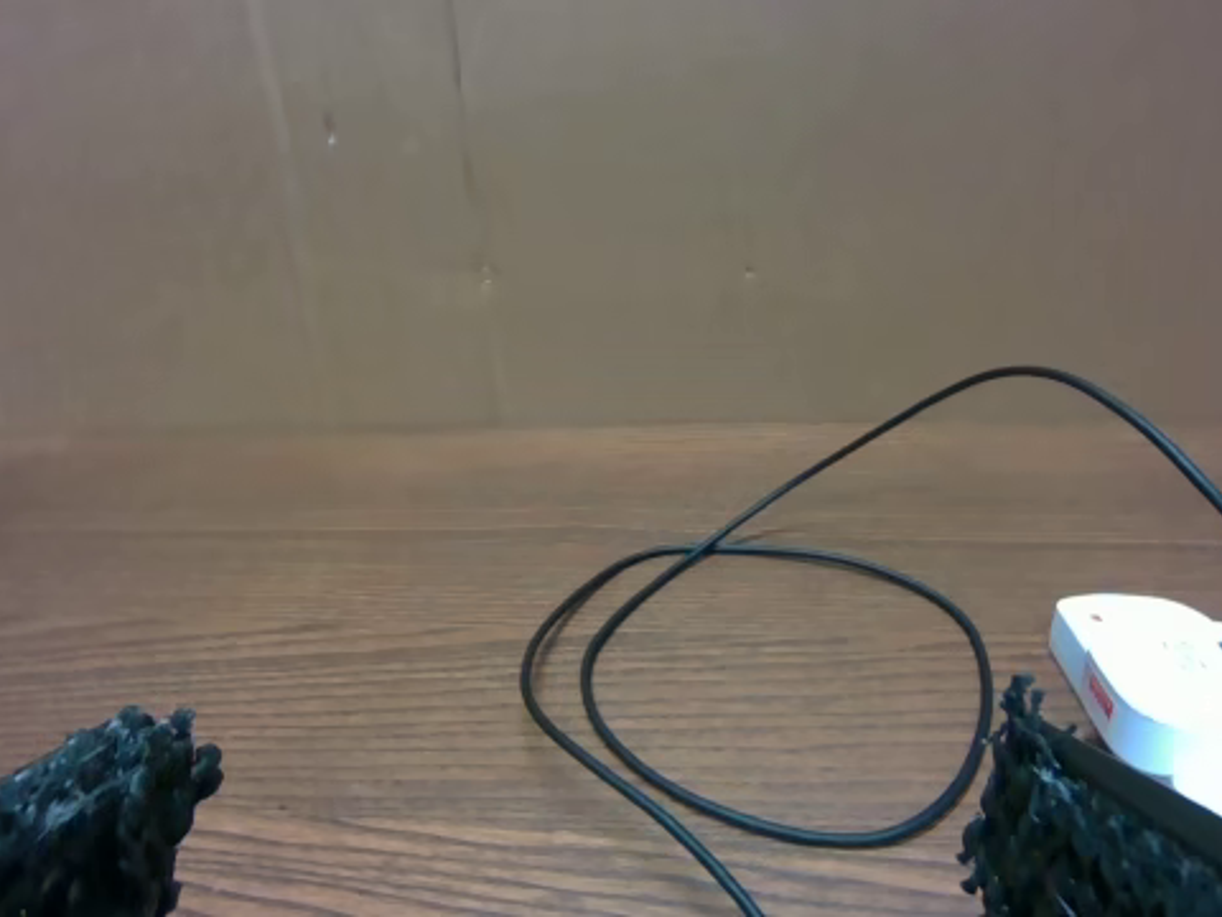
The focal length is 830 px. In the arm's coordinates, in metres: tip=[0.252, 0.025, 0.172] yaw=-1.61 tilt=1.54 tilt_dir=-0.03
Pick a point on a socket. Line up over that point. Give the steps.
Socket: at (1190, 689)
Going straight down, the gripper lands: below the image
Error right in the image ≈ 0.189 m
Error up in the image ≈ 0.142 m
Image right, in the arm's axes = (cos(yaw), sin(yaw)) = (cos(-1.61), sin(-1.61)) = (-0.039, -0.999)
Image up, in the arm's axes = (-sin(yaw), cos(yaw)) = (0.999, -0.039)
Move = error right × image right + error up × image up = 0.189 × (-0.039, -0.999) + 0.142 × (0.999, -0.039) = (0.134, -0.194) m
Goal = tip + move = (0.252, 0.025) + (0.134, -0.194) = (0.386, -0.169) m
Distance to move = √(0.134² + (-0.194)²) = 0.236 m
Lined up already (within 0.02 m)? 0.236 ≥ 0.02, so no
